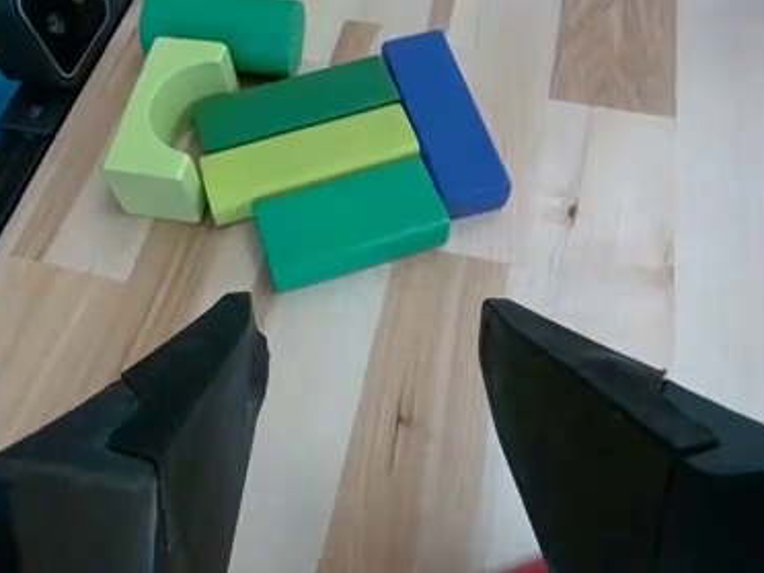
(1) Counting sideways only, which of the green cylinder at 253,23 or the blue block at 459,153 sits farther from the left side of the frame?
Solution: the blue block
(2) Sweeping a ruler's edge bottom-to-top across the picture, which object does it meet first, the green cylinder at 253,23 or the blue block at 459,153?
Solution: the blue block
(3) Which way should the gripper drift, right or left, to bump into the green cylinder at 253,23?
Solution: left
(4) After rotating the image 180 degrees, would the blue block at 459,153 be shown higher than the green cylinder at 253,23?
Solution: yes
